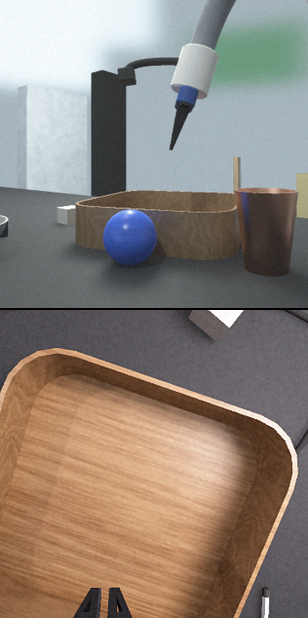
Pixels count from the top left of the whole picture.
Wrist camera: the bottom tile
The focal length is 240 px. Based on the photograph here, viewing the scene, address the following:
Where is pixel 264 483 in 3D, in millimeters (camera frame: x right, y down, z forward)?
(108, 20, 257)

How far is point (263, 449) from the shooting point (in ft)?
0.843

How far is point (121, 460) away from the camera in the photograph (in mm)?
262

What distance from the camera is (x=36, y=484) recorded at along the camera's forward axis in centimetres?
25.4

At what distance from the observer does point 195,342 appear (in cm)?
26.4

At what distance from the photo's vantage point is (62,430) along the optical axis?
253 mm

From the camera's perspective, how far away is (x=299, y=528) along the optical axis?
0.955 ft

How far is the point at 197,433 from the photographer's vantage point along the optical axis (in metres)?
0.268

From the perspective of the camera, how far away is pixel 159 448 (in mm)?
265

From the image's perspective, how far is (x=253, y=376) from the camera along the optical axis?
273mm

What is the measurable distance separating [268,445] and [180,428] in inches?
3.32

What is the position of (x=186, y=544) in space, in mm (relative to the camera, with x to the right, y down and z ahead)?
(36, 91, 276)

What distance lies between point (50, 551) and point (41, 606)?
0.057 m

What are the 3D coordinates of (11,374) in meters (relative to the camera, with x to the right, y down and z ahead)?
(-0.117, -0.073, 0.189)
